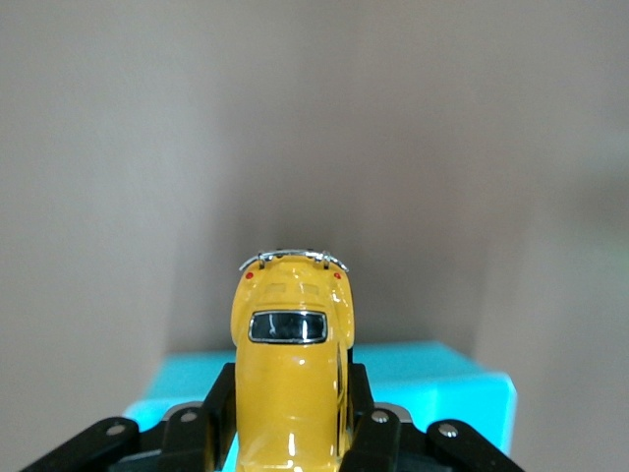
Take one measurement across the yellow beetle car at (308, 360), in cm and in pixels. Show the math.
Real size ≈ 3.9 cm
Edge pixels: (236, 360), (347, 360)
Size in the image = 347 − 236 = 111 px
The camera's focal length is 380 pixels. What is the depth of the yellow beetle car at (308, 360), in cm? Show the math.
Depth = focal length × real size ÷ size in the image = 380 × 3.9 ÷ 111 = 13.4 cm
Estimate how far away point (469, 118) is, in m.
0.397
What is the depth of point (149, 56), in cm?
31.8
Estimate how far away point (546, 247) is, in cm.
44.1
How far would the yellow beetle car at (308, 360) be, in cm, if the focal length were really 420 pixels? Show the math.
Depth = focal length × real size ÷ size in the image = 420 × 3.9 ÷ 111 = 14.8 cm
